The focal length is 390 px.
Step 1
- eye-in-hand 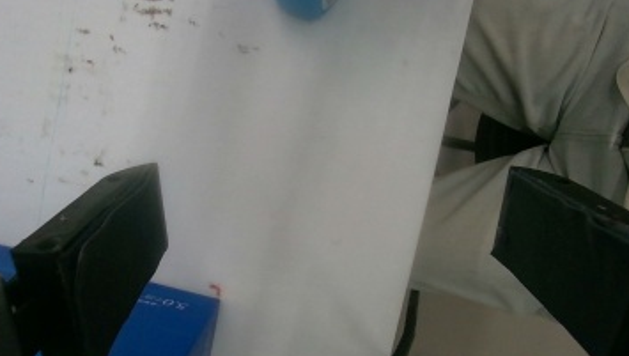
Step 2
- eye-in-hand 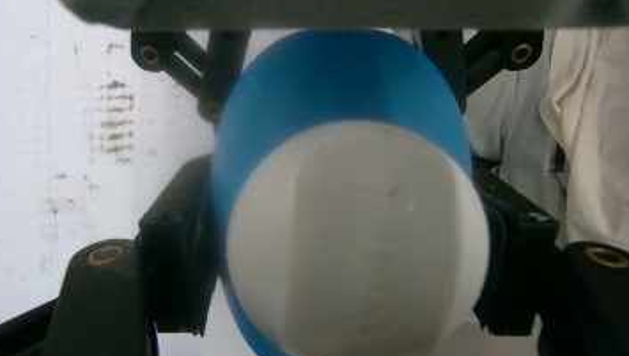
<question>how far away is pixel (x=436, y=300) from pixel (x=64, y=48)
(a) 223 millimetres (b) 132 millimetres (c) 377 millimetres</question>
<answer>(c) 377 millimetres</answer>
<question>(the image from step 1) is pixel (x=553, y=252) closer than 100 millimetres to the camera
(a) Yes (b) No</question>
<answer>(a) Yes</answer>
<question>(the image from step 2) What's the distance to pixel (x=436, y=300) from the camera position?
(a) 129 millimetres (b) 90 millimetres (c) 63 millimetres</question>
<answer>(c) 63 millimetres</answer>
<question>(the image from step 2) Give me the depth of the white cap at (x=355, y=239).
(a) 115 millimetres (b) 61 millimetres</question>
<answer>(b) 61 millimetres</answer>
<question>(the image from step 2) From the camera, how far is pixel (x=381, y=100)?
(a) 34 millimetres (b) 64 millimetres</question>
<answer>(b) 64 millimetres</answer>
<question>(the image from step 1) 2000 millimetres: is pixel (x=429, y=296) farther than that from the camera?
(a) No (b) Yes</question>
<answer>(a) No</answer>
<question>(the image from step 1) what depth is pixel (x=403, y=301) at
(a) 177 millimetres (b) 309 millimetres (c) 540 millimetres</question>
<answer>(b) 309 millimetres</answer>
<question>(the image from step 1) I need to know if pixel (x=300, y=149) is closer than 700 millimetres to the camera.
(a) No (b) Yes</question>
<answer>(b) Yes</answer>
